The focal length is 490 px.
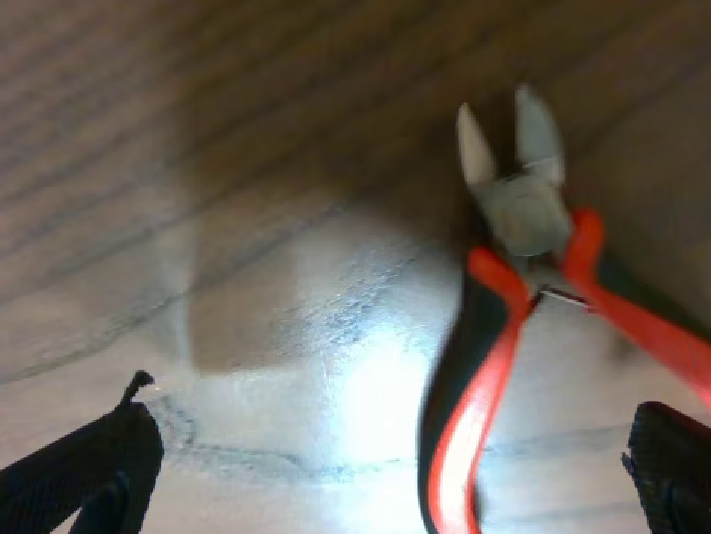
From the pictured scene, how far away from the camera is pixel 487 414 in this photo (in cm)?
9.7

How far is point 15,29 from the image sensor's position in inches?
3.61

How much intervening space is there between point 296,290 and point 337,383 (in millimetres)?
24

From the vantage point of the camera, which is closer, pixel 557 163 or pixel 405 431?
pixel 557 163

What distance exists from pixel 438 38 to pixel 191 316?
75 millimetres

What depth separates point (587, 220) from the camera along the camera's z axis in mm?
85

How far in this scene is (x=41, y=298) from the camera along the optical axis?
111 mm

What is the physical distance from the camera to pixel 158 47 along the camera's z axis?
0.090 metres

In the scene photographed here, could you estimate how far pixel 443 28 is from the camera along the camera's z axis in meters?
0.085

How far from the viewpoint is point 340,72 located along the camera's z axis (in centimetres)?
8.9

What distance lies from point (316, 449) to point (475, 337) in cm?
5.0

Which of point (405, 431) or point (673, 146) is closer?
point (673, 146)

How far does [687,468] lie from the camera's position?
0.245 feet

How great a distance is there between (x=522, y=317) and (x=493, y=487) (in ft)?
0.177

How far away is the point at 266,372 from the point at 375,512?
0.047 meters

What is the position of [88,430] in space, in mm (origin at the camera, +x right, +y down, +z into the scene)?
(-42, 26, 80)

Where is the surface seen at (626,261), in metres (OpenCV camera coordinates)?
(0.055, -0.001, 0.096)

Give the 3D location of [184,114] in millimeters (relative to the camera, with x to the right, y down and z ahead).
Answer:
(-32, -29, 94)

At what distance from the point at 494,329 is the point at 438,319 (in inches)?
0.59

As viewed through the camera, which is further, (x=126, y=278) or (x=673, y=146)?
(x=126, y=278)

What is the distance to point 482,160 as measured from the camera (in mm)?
88
